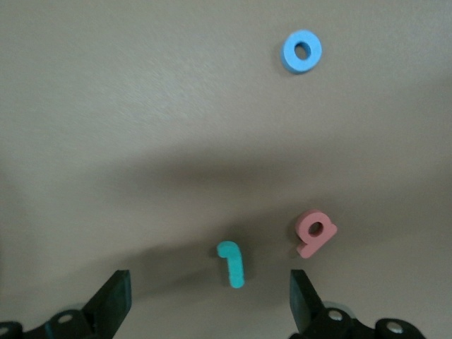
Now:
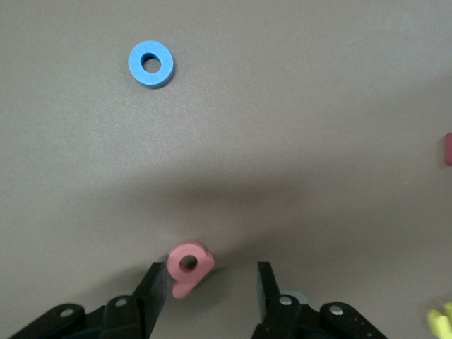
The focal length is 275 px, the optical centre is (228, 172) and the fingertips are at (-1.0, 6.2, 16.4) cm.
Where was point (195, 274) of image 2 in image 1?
[320, 239]
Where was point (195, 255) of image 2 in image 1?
[322, 222]
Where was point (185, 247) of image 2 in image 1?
[315, 215]
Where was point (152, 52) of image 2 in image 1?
[306, 41]
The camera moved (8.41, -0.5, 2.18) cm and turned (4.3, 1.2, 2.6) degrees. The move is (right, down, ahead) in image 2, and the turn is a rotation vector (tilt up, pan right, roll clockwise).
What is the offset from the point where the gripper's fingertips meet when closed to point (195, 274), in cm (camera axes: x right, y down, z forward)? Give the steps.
In image 1: (320, 239)
Lens distortion: small
Corrected for the turn = (320, 239) rotated by (-4.3, -1.2, -2.6) degrees = (319, 257)
Disparity in x = 319 - 195 = 124 px
Pixels from centre = 319 - 228 = 91 px
Depth = (focal length · move right - pixels from centre · move ahead) / disparity = (275 · 8.41 - 91 · 2.18) / 124 = (2312.75 - 198.38) / 124 = 2114.37 / 124 = 17.1 cm
Right of the camera = (x - centre x) · depth / focal length = (195 - 228) · 17.1 / 275 = -2.1 cm
Down from the camera = (y - centre y) · depth / focal length = (274 - 172) · 17.1 / 275 = 6.3 cm
From the fingertips = (right, down, depth) - fingertips = (-2.1, 6.3, 17.1) - (-1.0, 6.2, 16.4) = (-1.1, 0.1, 0.7) cm
Between the fingers? maybe
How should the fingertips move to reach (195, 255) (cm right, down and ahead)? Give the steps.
In image 1: (322, 222)
Lens distortion: small
Corrected for the turn = (322, 222) rotated by (-4.3, -1.2, -2.6) degrees = (320, 239)
Disparity in x = 320 - 195 = 125 px
Pixels from centre = 320 - 228 = 92 px
Depth = (focal length · move right - pixels from centre · move ahead) / disparity = (275 · 8.41 - 92 · 2.18) / 125 = (2312.75 - 200.56) / 125 = 2112.19 / 125 = 16.9 cm
Right of the camera = (x - centre x) · depth / focal length = (195 - 228) · 16.9 / 275 = -2.0 cm
Down from the camera = (y - centre y) · depth / focal length = (255 - 172) · 16.9 / 275 = 5.1 cm
From the fingertips = (right, down, depth) - fingertips = (-2.0, 5.1, 16.9) - (-1.0, 6.2, 16.4) = (-1.0, -1.1, 0.5) cm
Between the fingers? maybe
